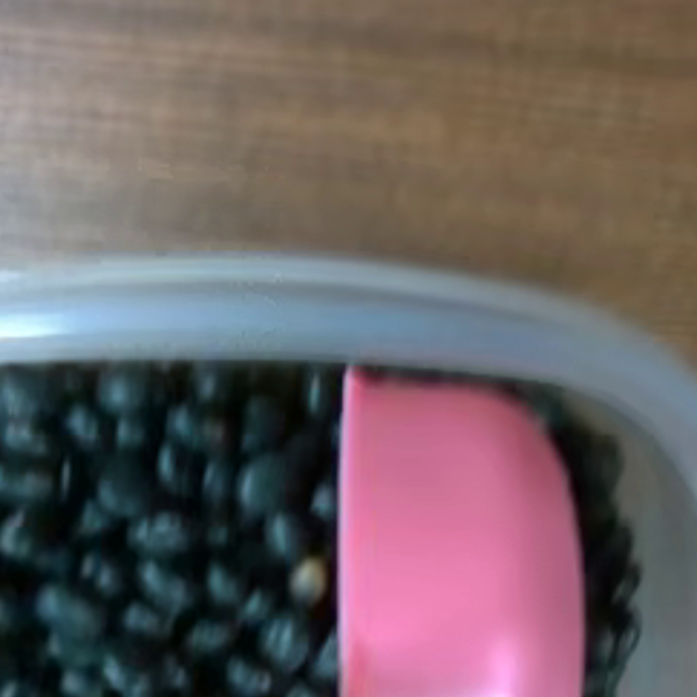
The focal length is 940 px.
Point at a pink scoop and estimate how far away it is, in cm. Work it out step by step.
Pixel: (459, 525)
Edges: (341, 604), (580, 604)
Size in the image = 580 − 341 = 239 px
Physical size ≈ 3.4 cm
Depth = focal length × physical size ÷ size in the image = 940 × 3.4 ÷ 239 = 13.4 cm
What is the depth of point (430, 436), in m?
0.139
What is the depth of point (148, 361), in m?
0.146
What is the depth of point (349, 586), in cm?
12.8
